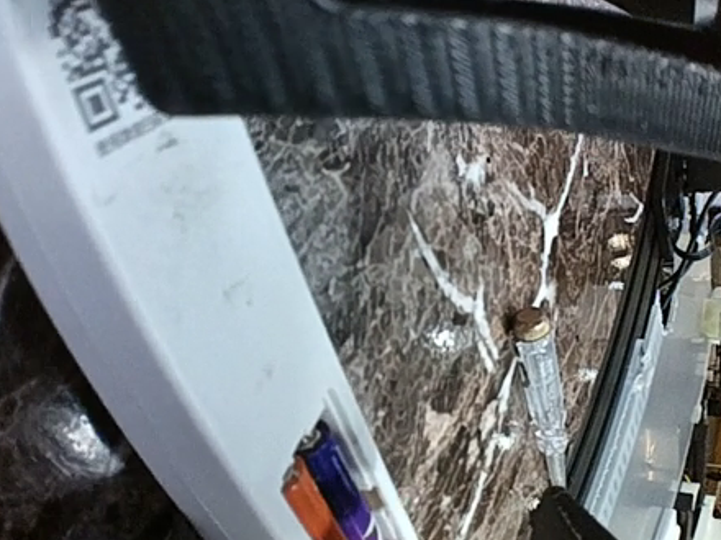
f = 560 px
To center the purple battery on the tool axis, the gripper moves 0.3 inches to the left and 0.5 inches up.
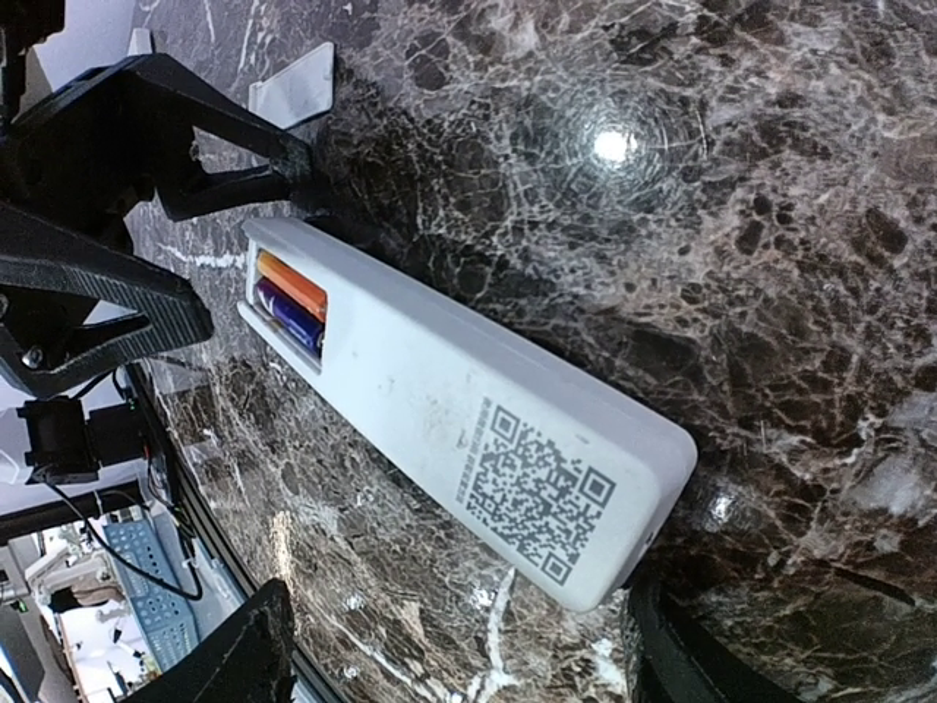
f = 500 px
To center the purple battery on the tool axis, the gripper moves 1.6 inches to the left and 1.4 inches up.
